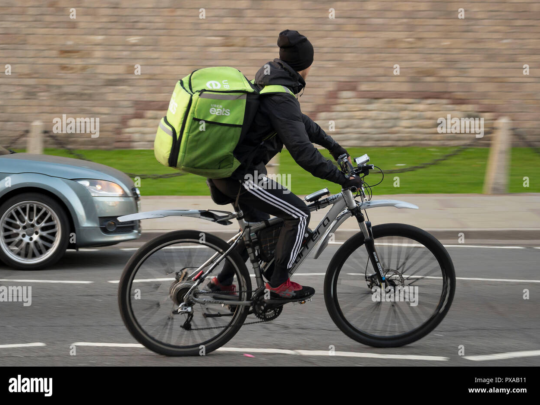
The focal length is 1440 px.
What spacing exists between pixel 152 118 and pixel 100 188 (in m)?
20.9

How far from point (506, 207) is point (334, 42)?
14251 millimetres

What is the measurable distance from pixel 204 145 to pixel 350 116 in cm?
2781

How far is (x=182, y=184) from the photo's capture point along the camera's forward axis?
85.9 feet

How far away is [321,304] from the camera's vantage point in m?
11.3

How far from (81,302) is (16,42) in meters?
24.1

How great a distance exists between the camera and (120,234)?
565 inches

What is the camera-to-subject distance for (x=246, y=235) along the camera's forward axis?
8547 millimetres

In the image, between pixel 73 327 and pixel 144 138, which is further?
pixel 144 138

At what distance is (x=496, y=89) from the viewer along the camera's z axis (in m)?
35.4

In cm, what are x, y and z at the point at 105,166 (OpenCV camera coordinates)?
(-176, -39, 1541)

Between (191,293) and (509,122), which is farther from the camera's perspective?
(509,122)

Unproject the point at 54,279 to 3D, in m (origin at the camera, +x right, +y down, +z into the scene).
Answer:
(-1.96, 0.70, 13.13)

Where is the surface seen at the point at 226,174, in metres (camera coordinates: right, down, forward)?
(-0.24, -0.16, 7.94)

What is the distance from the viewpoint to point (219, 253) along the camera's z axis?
8.47m

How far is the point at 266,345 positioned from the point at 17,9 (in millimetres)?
26758

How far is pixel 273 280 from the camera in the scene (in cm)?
855

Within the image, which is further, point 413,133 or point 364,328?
point 413,133

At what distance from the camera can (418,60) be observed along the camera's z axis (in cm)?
3535

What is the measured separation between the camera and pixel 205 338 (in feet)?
28.5

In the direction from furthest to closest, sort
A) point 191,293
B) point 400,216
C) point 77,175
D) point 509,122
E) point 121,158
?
point 121,158 > point 509,122 > point 400,216 > point 77,175 > point 191,293

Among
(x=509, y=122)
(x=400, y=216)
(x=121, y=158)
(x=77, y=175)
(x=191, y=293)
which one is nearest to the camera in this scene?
(x=191, y=293)

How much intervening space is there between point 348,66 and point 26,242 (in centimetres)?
2217
